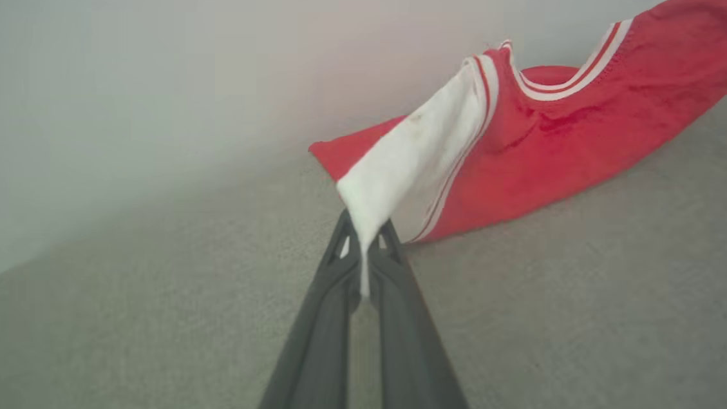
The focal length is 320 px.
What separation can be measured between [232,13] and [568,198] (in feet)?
1.272

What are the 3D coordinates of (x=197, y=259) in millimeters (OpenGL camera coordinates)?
(-130, -43, -253)

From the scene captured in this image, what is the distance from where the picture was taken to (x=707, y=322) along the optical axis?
16.1cm

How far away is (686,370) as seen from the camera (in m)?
0.149

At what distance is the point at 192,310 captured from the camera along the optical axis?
0.220 meters

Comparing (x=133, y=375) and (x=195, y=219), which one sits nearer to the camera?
(x=133, y=375)

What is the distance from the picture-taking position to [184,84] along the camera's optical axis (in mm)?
380

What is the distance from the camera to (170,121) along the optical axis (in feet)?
1.326

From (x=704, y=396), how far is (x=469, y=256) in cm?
13.7

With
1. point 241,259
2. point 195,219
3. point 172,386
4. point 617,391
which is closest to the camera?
point 617,391

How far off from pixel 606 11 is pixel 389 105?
0.420m

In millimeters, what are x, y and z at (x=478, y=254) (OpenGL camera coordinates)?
(79, -34, -213)

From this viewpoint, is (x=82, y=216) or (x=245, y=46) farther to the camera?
(x=82, y=216)

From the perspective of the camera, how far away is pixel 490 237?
220 millimetres

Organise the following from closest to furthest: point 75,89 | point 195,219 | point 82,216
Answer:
point 195,219, point 75,89, point 82,216

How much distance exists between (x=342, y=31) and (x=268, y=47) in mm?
95

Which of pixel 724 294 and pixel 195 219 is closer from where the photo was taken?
pixel 724 294

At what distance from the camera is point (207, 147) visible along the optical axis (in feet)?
1.454

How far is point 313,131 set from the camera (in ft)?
1.564

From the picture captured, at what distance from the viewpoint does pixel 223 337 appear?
0.666ft

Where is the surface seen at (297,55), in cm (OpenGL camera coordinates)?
(-8.4, 19.1, -39.7)

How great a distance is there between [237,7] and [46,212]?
384 millimetres

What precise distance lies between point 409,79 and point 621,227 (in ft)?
1.150
